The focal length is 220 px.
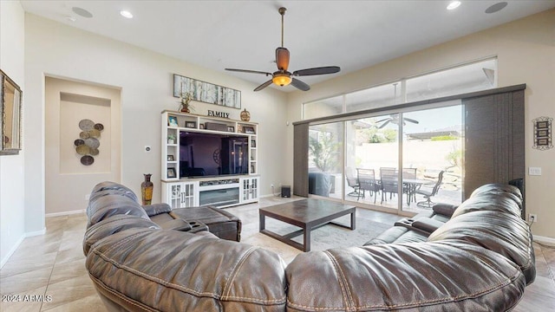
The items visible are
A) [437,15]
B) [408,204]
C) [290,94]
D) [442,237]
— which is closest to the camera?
[442,237]

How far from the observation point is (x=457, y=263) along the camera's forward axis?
59 cm

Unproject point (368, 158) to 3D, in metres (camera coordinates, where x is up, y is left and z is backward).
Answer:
(-0.05, -2.17, -5.15)

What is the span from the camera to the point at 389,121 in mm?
4770

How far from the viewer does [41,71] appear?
338cm

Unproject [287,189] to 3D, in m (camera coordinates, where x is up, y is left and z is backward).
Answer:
(-0.97, -0.29, -6.30)

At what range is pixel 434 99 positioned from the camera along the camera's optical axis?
4.07 meters

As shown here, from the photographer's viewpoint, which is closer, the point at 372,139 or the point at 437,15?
the point at 437,15

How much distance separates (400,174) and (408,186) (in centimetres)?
29

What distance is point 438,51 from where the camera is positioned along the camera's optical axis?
13.4 feet

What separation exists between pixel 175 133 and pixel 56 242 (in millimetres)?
2488

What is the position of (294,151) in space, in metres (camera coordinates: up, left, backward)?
(0.15, -0.52, -6.67)

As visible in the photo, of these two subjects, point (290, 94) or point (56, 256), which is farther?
point (290, 94)

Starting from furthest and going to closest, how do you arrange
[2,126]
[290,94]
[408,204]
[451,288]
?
1. [290,94]
2. [408,204]
3. [2,126]
4. [451,288]

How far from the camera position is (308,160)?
6.28 m

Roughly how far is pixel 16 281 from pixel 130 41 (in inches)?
154

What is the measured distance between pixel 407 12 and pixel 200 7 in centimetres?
300

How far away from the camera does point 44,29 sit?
3412 mm

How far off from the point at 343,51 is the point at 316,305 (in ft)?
15.5

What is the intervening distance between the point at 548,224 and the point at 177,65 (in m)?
6.98

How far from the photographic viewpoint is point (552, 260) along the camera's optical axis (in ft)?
8.41

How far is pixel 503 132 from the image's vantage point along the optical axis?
3371 millimetres

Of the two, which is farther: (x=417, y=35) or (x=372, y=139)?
(x=372, y=139)
